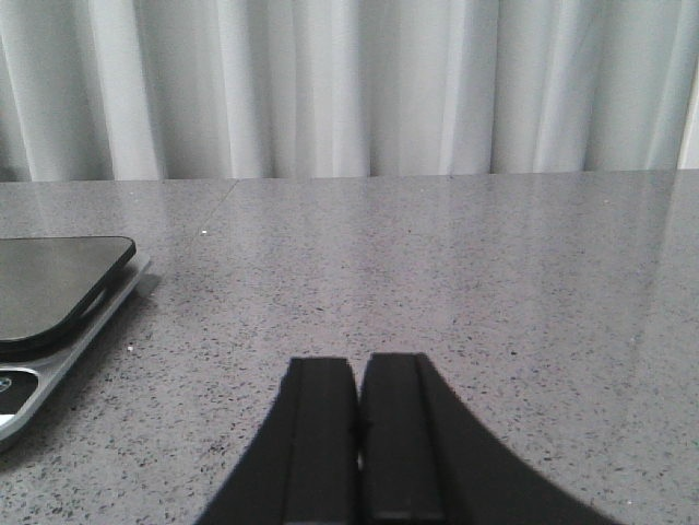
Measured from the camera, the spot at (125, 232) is 51.2 cm away.
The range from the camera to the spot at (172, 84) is 67.7 cm.
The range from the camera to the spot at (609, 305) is 35.8 cm.
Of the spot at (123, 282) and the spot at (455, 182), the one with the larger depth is the spot at (455, 182).
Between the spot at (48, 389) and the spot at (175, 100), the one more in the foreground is the spot at (48, 389).
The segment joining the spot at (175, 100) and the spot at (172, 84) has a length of 1.9 cm.
